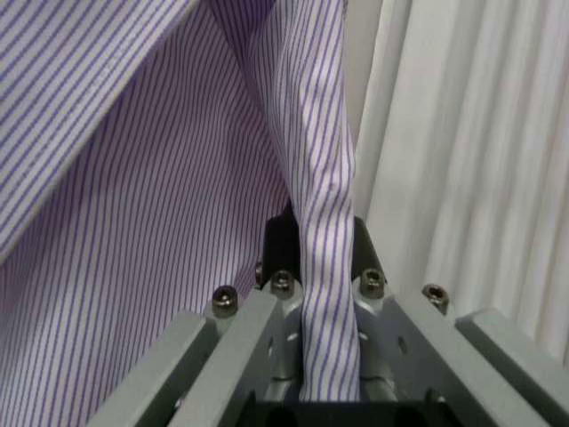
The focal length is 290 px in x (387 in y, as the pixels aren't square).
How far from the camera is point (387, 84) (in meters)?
0.489

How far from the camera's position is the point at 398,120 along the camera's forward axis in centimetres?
46.4

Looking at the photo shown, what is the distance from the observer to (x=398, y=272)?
446mm

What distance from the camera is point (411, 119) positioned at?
0.455 m

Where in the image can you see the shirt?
[133, 178]

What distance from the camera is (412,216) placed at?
17.46 inches

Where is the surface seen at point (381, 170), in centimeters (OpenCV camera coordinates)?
(16.4, -5.6, 47.5)

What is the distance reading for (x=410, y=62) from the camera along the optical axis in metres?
0.461

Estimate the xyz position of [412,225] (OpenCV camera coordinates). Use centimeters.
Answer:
(20.0, 1.2, 44.2)

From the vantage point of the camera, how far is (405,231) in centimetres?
44.7

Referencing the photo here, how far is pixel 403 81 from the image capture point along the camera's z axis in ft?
1.520
